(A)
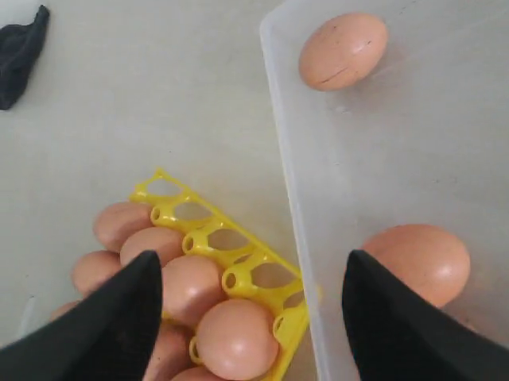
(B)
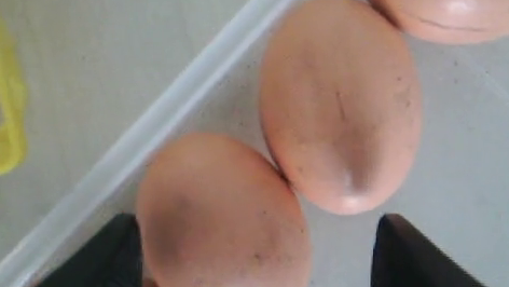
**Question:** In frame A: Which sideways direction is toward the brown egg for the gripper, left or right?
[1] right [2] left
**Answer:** 1

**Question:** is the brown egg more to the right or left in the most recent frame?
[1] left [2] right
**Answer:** 2

